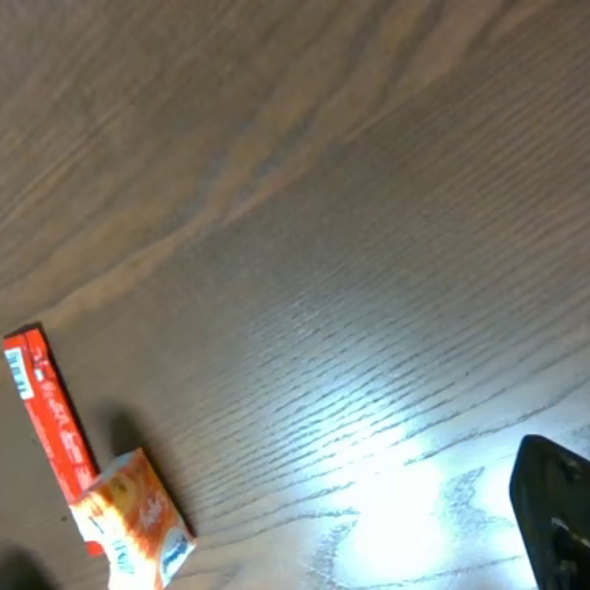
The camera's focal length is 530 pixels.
Input: The red packet @ (40, 385) is on the left or the right of the end effector?
Output: Left.
Input: How far left or right, up or down, and forward or back must the fingertips move to reach the small crinkled packet @ (128, 517)?
Output: Left 6.0 cm, down 16.6 cm, forward 14.5 cm.
Input: From this vantage point, how far off is the red packet @ (40, 385)?
Output: Around 33.7 cm.
